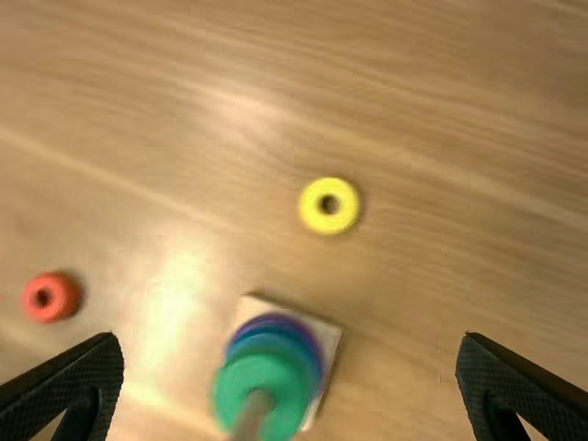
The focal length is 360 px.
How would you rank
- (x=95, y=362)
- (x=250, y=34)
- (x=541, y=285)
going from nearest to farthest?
(x=95, y=362)
(x=541, y=285)
(x=250, y=34)

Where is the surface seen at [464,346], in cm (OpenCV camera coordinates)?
(4.5, 3.2, 9.1)

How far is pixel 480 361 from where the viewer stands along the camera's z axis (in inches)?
3.26

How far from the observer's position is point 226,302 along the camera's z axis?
1.011ft

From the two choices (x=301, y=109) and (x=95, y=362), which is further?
(x=301, y=109)

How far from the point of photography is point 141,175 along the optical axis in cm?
32.5

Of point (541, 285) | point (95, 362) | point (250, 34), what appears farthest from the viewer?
point (250, 34)

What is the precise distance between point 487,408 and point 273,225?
0.240 meters

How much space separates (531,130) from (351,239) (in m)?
0.179

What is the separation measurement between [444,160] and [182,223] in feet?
0.767

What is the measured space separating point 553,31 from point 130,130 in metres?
0.384

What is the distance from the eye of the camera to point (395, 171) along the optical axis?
0.305 meters

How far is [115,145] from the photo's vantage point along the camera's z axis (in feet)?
1.081

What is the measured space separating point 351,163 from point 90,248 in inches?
9.72

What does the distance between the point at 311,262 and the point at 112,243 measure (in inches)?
7.11

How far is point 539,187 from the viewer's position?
294 millimetres

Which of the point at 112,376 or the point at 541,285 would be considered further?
the point at 541,285

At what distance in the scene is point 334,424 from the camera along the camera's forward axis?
292mm

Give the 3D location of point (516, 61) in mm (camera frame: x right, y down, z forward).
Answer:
(198, -139, 305)

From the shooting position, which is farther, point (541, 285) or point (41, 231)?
point (41, 231)

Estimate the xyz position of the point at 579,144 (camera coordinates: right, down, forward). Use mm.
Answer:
(243, -65, 295)

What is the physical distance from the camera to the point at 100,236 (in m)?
0.323

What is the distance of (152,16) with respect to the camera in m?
0.337
